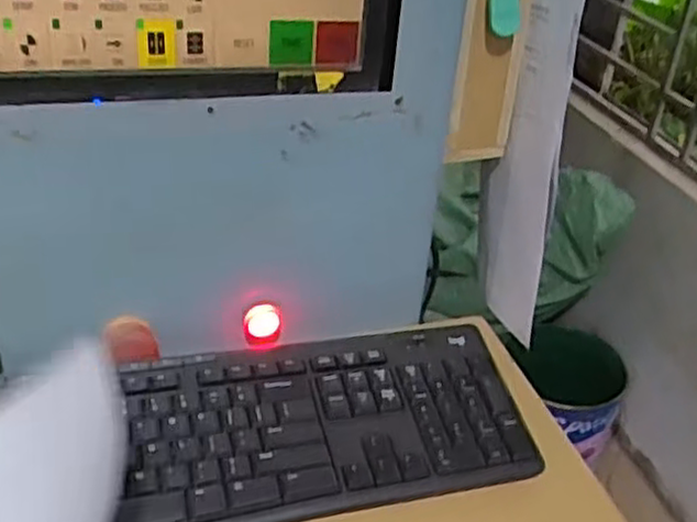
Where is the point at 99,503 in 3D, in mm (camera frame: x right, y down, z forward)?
(-108, 106, 352)

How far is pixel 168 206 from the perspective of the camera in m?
0.561

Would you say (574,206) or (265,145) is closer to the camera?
(265,145)

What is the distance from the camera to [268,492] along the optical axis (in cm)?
50.1

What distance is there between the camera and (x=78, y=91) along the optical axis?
0.496m

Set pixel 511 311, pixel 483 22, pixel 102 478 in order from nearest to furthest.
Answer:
pixel 102 478
pixel 483 22
pixel 511 311

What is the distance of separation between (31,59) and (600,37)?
183.2 cm

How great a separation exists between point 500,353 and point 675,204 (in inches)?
43.74

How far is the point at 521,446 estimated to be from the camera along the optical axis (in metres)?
0.555

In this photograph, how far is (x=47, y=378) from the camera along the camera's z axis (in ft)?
1.049

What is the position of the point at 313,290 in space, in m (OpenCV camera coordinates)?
(-0.027, 0.023, 0.631)

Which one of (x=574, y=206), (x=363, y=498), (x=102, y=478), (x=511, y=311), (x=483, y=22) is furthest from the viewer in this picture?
(x=574, y=206)

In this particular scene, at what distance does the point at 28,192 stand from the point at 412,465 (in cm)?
30.5

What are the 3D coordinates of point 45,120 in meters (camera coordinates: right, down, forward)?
(-0.182, -0.085, 0.499)

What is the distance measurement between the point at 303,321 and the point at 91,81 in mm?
243

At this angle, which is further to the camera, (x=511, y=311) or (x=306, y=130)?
(x=511, y=311)

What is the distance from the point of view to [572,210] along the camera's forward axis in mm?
1696

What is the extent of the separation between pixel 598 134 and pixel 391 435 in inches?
55.12

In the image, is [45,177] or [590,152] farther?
[590,152]

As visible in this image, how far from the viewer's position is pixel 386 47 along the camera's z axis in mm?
539

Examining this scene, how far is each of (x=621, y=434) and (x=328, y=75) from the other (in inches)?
62.35

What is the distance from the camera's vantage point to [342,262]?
62.6 cm

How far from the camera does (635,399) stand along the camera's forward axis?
1807mm
